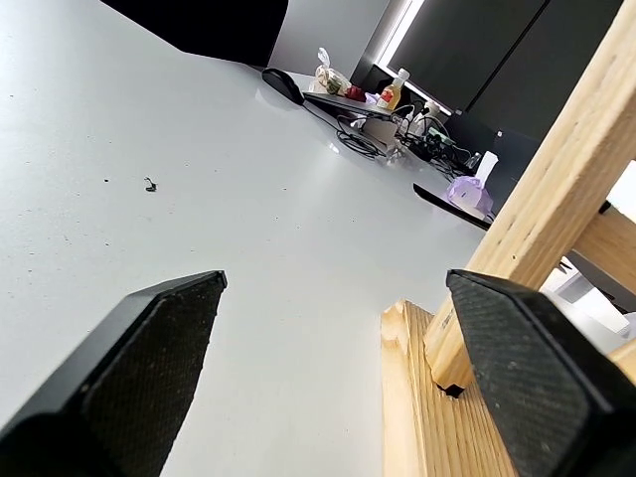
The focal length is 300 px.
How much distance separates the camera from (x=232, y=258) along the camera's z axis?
191 mm

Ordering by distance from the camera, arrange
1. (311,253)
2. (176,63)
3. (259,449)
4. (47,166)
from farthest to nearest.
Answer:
1. (176,63)
2. (311,253)
3. (47,166)
4. (259,449)

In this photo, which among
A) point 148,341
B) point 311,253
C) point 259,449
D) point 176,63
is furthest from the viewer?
point 176,63

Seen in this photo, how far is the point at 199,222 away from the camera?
7.87 inches

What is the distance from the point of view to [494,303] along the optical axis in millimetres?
74

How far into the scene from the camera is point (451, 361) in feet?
0.530

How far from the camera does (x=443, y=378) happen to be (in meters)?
0.165

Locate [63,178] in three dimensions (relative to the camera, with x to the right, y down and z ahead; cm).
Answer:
(-14.8, -4.4, 16.8)

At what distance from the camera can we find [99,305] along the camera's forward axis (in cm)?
12.8

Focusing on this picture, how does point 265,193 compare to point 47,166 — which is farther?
point 265,193

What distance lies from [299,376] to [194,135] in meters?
0.250

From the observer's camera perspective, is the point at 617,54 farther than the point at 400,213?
No

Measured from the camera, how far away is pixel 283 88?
0.647 m

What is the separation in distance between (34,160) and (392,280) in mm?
261

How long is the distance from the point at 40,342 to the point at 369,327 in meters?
0.169

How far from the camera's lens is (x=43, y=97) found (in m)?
0.209

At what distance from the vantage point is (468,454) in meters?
0.144

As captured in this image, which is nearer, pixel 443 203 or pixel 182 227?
pixel 182 227

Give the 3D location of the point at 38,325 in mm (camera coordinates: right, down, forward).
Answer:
(-106, 25, 110)

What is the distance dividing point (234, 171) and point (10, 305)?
19.7cm

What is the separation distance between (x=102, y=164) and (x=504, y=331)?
0.234m

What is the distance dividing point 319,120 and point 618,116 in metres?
0.603

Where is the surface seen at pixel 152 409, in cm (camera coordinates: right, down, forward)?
(-3.6, 3.1, 6.2)
